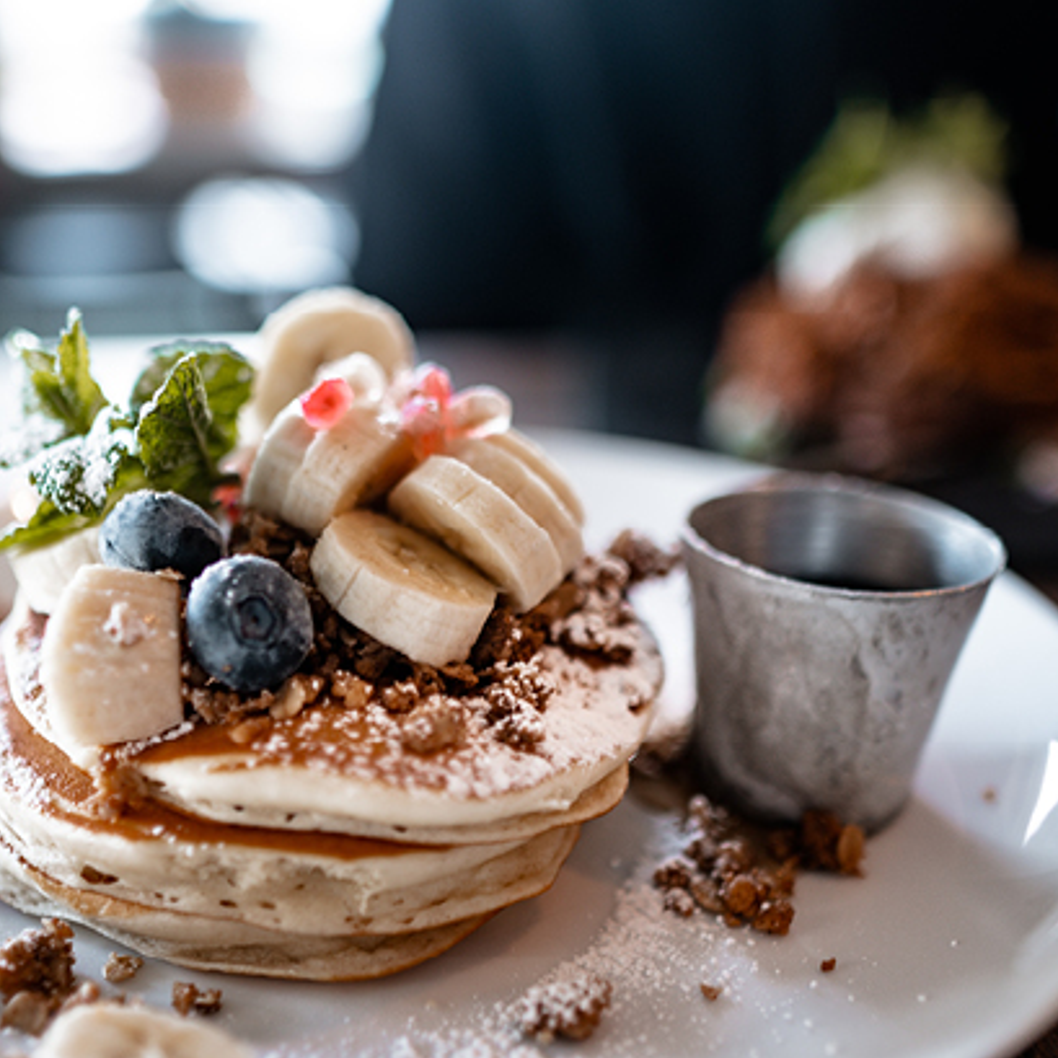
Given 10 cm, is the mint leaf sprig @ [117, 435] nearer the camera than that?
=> Nope
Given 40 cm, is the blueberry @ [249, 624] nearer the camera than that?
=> Yep
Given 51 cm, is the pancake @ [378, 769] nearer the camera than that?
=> Yep
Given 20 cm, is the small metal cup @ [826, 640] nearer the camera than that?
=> Nope
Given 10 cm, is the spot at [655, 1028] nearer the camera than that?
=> Nope
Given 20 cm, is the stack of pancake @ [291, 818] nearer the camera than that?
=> Nope
